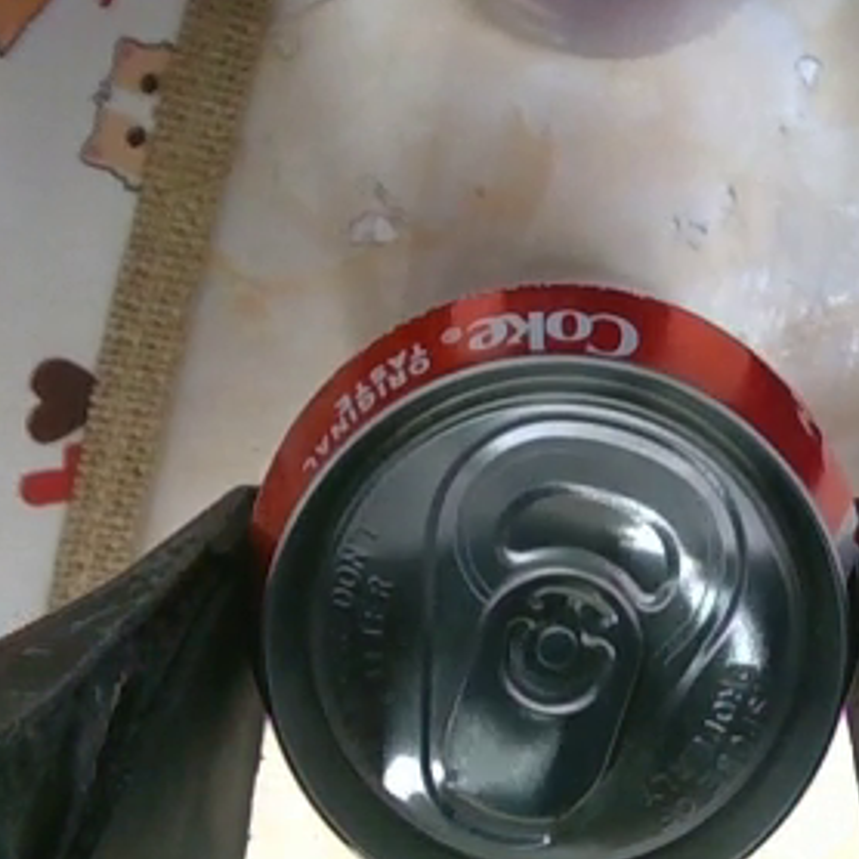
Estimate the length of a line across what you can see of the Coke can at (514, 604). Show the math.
Physical span: about 5.5 cm
Opposite edges: (264, 604), (848, 604)
Span in the image = 848 - 264 = 584 px
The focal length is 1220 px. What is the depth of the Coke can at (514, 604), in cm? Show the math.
Depth = focal length * physical span / span in the image = 1220 * 5.5 / 584 = 11.5 cm
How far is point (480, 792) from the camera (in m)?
0.113
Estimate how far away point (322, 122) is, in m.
0.216
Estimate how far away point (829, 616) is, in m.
0.115
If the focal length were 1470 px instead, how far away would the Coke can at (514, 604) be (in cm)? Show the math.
Depth = focal length * physical span / span in the image = 1470 * 5.5 / 584 = 13.8 cm
